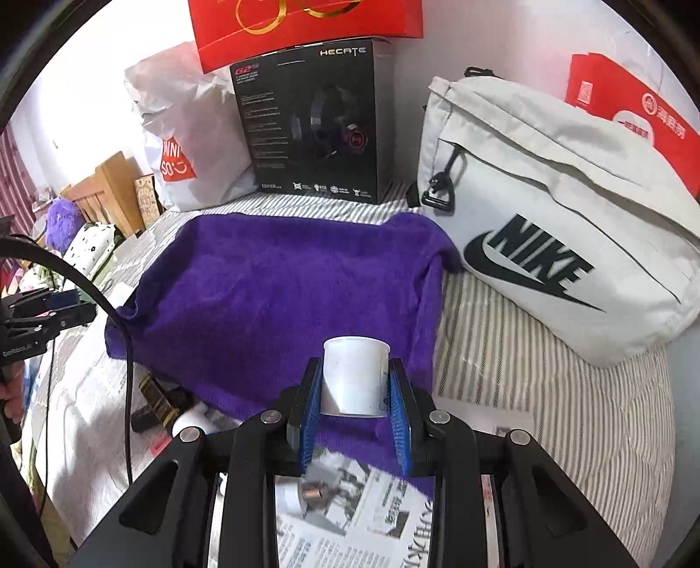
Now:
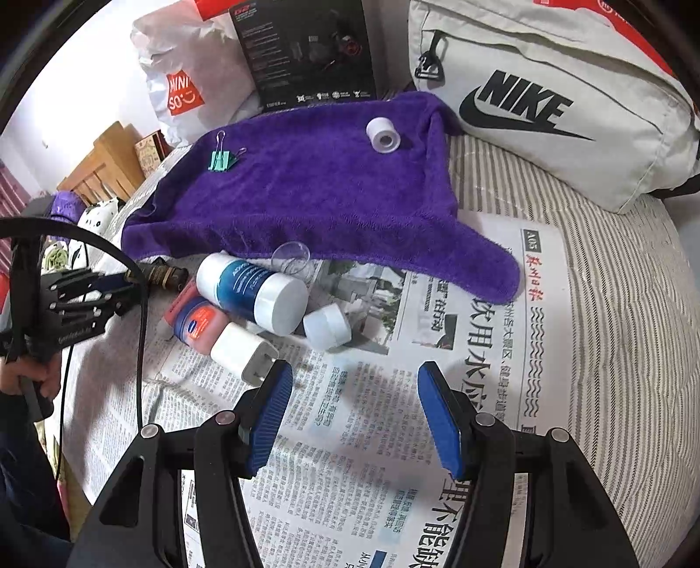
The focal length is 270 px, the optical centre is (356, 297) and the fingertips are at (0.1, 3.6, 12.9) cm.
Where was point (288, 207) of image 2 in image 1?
[267, 362]
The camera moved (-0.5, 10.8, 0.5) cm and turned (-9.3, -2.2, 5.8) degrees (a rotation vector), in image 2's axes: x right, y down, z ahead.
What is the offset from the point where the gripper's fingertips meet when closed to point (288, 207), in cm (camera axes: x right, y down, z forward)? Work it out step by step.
In image 1: (267, 362)
Lens distortion: too large to triangulate
Estimated depth ≈ 22.2 cm
Right of the camera ≈ -5.9 cm
Down from the camera ≈ -7.9 cm
From the fingertips = (right, down, depth) - fingertips = (-5.9, -7.9, 22.2) - (0.1, 3.6, 12.9) = (-6.0, -11.5, 9.3) cm
Would closing now pinch that exact spot? no
